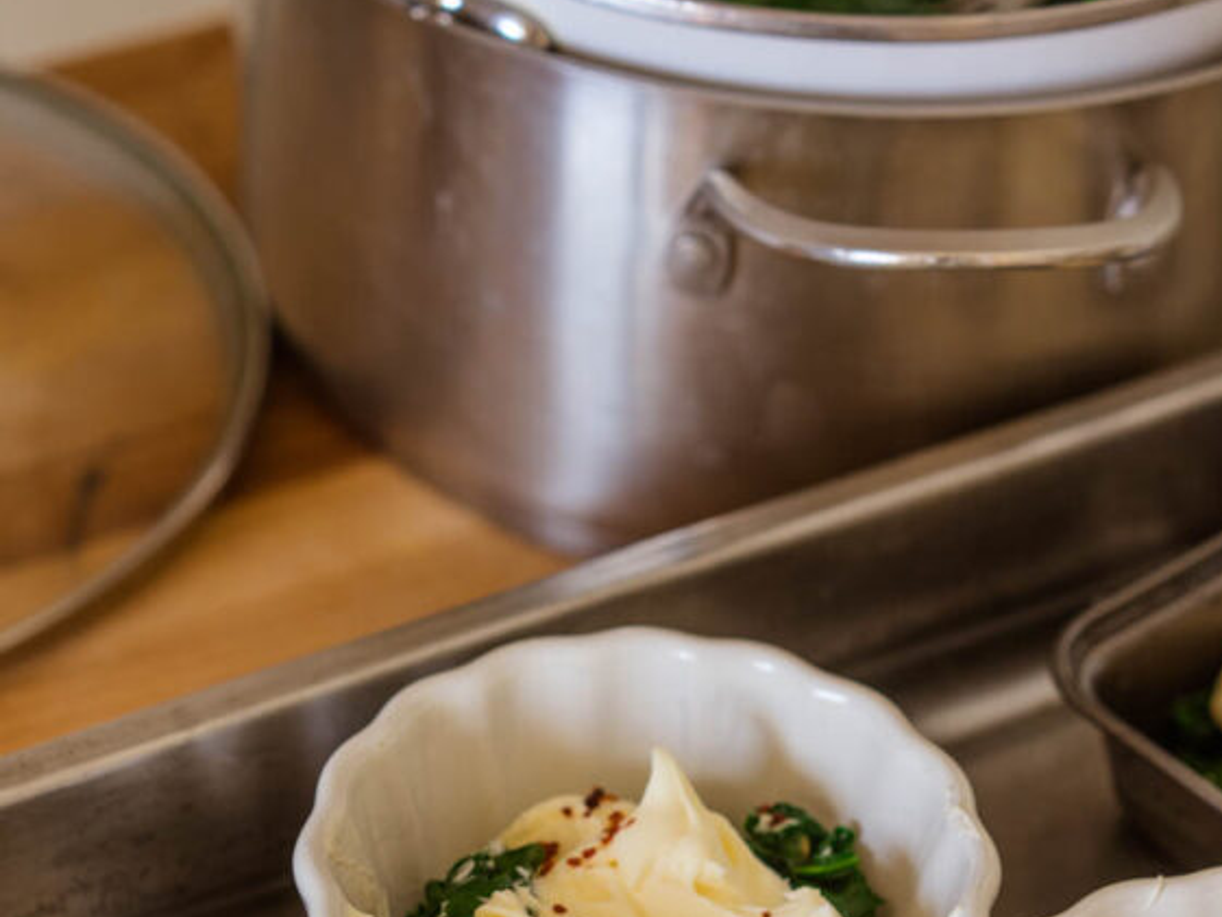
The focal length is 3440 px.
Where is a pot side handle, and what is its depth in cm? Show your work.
Position in the image: (918, 247)
Edges: (669, 247), (1179, 225)
Size in the image = sqrt((1179 - 669)^2 + (247 - 225)^2) = 510 px
Actual size: about 8.8 cm
Distance from the camera = focal length * actual size / size in the image = 3440 * 8.8 / 510 = 59.4 cm
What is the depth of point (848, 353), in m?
0.624
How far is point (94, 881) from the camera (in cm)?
57.6
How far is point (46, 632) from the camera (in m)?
0.654
